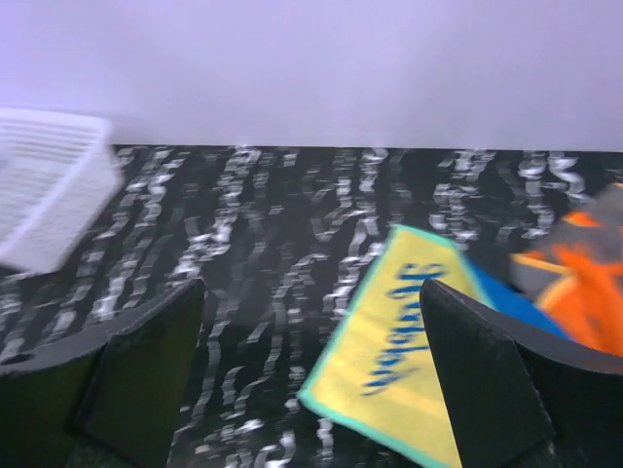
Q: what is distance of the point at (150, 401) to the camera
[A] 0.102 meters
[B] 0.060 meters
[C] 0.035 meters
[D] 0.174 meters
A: A
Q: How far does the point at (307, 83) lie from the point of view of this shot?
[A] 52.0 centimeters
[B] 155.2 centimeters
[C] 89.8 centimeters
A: A
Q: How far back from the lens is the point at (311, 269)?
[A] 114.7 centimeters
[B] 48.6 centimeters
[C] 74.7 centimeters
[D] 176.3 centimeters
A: B
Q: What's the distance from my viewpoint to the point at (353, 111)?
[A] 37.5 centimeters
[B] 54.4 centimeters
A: B
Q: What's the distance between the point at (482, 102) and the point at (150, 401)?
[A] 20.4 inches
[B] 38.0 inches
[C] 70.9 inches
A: A
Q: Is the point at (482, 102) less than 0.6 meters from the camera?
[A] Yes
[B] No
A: A
